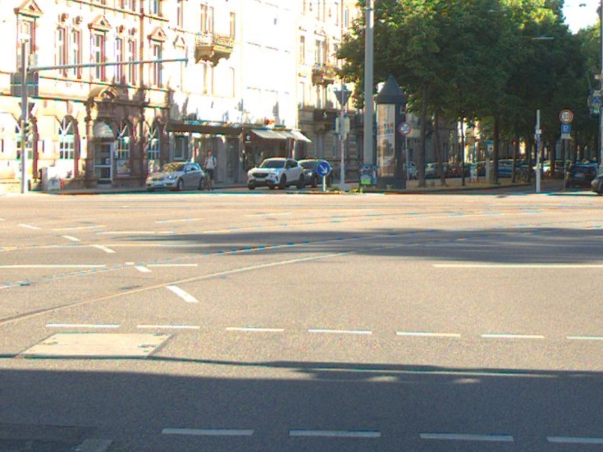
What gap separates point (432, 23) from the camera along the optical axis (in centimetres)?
6744

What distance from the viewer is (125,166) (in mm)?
72624

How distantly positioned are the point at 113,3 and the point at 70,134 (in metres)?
7.83

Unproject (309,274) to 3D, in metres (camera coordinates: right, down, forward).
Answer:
(0.09, 0.53, 15.39)

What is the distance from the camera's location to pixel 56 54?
211 feet

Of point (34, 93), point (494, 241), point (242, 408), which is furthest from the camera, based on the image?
point (34, 93)

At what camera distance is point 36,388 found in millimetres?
8060

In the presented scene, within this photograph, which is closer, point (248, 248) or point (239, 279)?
point (239, 279)

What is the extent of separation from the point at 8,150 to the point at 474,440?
182 ft

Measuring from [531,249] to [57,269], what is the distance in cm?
701

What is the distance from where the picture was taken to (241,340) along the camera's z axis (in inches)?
402

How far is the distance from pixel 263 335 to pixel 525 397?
3004 millimetres

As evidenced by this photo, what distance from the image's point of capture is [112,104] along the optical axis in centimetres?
6975

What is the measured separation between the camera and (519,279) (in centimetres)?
1546

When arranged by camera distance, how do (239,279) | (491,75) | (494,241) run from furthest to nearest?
(491,75)
(494,241)
(239,279)

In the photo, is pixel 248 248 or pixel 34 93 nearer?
pixel 248 248

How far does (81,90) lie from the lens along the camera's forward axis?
6725cm

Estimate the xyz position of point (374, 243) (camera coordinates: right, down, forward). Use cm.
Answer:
(112, 25, 2024)

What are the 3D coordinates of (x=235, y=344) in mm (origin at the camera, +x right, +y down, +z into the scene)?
(-487, 841, 10036)

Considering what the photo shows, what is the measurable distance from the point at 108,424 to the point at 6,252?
11.6 m

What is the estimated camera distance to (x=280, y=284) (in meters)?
14.3

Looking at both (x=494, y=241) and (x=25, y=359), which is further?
(x=494, y=241)

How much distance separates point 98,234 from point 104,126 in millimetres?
46635
